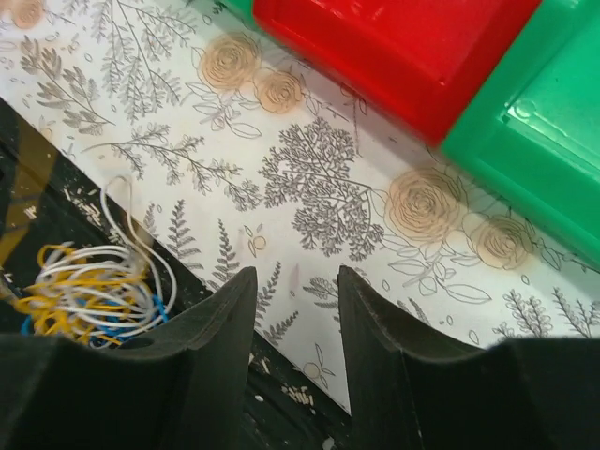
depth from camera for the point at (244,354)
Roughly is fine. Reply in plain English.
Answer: 4 inches.
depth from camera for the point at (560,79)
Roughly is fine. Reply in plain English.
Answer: 7 inches.
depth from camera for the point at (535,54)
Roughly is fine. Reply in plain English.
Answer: 5 inches.
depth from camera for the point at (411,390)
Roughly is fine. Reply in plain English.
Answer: 2 inches.
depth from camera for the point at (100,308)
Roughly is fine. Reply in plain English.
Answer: 8 inches.
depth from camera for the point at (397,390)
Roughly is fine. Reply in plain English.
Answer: 2 inches.
